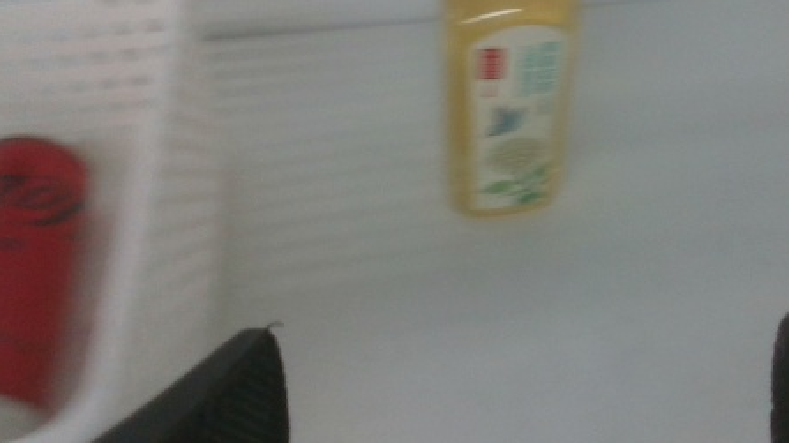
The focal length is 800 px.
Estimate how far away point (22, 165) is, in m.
0.375
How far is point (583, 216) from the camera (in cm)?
43.8
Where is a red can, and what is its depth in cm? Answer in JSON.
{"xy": [11, 272], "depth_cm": 31.8}
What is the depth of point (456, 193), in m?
0.428
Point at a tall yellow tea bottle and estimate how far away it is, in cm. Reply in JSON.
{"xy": [507, 67], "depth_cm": 36.1}
